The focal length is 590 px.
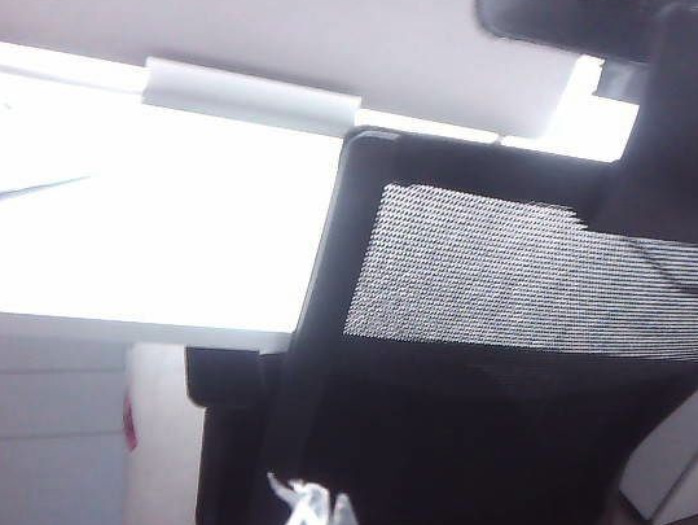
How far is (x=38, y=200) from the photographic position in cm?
64.4

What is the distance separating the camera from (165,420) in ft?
4.282

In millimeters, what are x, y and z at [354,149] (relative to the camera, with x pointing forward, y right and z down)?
(366, 3, -70)

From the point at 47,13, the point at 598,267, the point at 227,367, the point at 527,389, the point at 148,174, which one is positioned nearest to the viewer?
the point at 598,267

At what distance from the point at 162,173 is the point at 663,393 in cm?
64.0

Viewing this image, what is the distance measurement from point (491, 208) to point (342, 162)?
10.9 cm

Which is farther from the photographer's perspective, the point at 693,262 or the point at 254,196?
the point at 254,196

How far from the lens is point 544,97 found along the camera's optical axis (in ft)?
3.917

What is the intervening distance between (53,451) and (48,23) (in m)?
0.667

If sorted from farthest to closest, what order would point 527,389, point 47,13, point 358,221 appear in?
point 47,13, point 527,389, point 358,221

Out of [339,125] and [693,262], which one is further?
[339,125]

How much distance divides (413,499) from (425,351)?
215 mm

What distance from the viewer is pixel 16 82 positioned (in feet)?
3.061

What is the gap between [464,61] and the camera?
1.120 m

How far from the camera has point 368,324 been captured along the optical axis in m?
0.469

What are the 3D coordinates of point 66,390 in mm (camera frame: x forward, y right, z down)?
(826, -385, 176)

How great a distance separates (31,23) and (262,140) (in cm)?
41.4

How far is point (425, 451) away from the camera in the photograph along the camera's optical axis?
583mm

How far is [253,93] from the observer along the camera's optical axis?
102.9 cm

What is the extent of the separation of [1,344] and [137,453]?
53.4 cm

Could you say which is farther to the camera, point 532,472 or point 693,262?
point 532,472

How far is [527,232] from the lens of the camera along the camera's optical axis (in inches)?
16.65

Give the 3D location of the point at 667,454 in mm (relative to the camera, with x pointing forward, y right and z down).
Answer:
(1330, 745, 448)
